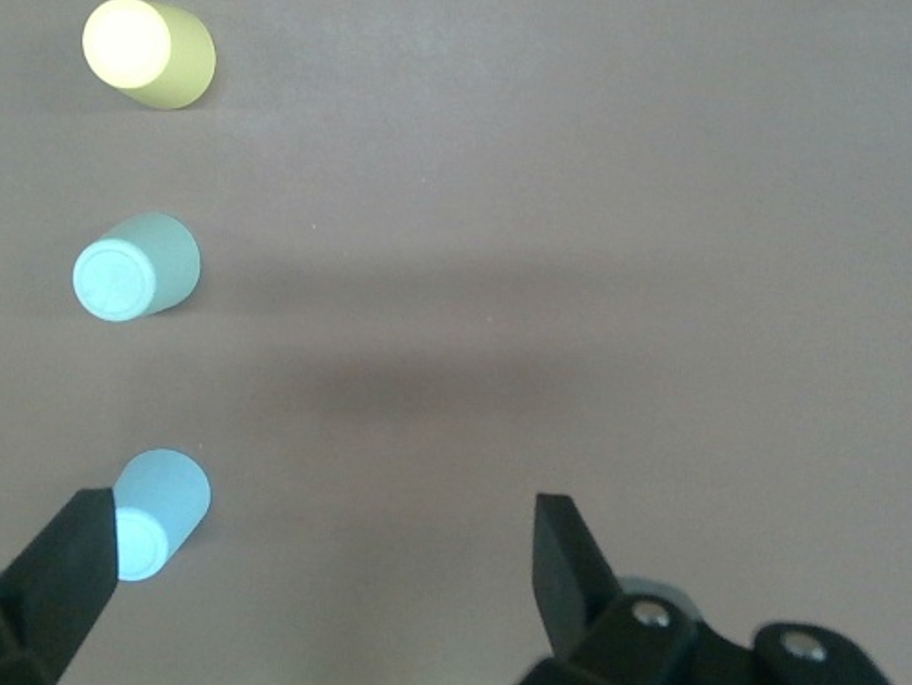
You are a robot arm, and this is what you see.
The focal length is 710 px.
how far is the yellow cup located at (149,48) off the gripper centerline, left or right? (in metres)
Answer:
Left by 0.132 metres
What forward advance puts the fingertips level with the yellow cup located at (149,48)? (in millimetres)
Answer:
Roughly 302 millimetres
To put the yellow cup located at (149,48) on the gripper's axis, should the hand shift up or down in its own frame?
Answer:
Up
